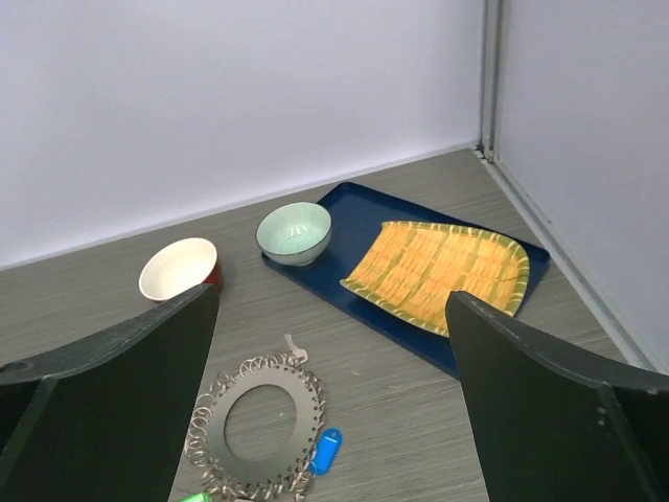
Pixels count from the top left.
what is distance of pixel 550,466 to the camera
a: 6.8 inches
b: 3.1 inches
b

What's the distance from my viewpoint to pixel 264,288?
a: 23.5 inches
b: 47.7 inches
a

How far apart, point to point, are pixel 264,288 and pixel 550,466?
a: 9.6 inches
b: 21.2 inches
b

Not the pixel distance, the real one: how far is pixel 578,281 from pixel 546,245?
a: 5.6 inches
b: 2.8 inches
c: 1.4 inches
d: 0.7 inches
b

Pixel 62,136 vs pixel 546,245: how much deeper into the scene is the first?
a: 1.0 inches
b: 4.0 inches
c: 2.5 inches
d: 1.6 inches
b

